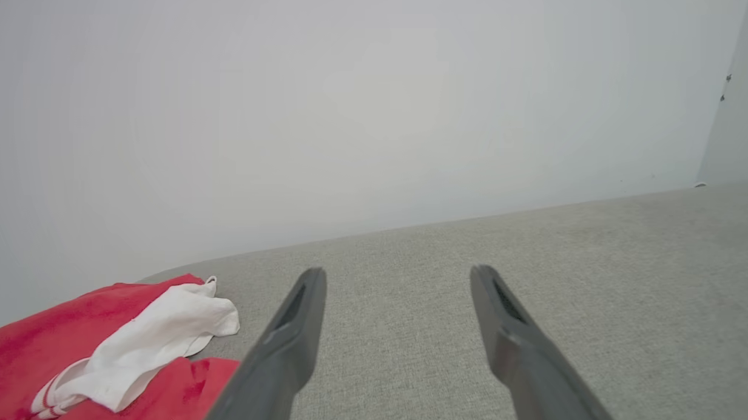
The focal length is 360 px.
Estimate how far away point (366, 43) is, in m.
0.506
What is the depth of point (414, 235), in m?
0.440
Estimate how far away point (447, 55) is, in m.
0.531
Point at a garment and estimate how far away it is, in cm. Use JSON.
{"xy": [76, 381], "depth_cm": 23.9}
